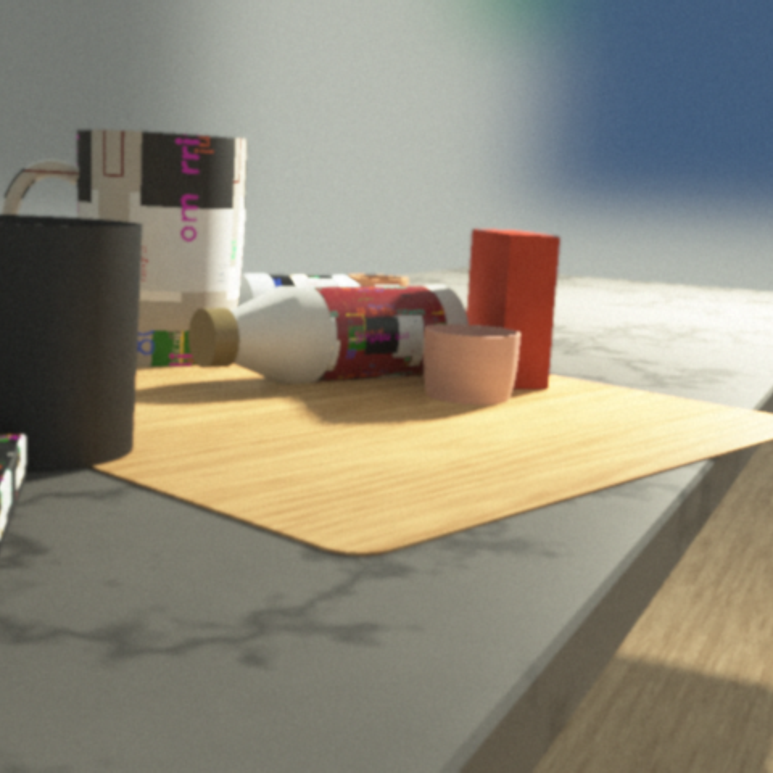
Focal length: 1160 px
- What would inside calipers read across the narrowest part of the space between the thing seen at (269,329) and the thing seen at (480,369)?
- Approx. 1.5 cm.
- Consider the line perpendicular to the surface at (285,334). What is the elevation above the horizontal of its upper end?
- Approx. 10 deg.
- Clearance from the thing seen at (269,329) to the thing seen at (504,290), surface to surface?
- Approx. 0.9 cm.
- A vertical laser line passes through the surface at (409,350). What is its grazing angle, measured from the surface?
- Approx. 16 deg.
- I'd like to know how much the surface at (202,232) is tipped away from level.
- Approx. 88 deg.
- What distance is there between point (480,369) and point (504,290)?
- Approx. 6.4 cm.
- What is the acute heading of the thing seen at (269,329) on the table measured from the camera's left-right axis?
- Approx. 36 deg.
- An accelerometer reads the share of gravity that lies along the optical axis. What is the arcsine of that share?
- Approx. 10 deg.
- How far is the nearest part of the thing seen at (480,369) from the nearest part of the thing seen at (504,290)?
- Approx. 0.8 cm.
